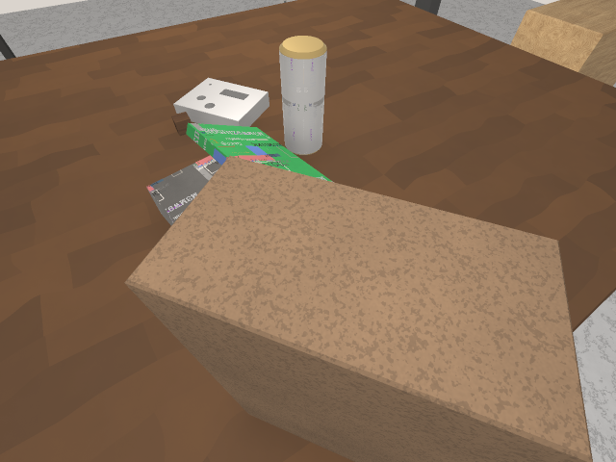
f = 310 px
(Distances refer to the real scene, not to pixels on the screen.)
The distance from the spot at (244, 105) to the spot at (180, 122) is 97 mm.
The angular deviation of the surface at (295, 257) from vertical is 90°.
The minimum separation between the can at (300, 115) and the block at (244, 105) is 67 mm.
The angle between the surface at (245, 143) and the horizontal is 27°.
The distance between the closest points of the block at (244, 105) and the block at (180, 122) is 7 mm.
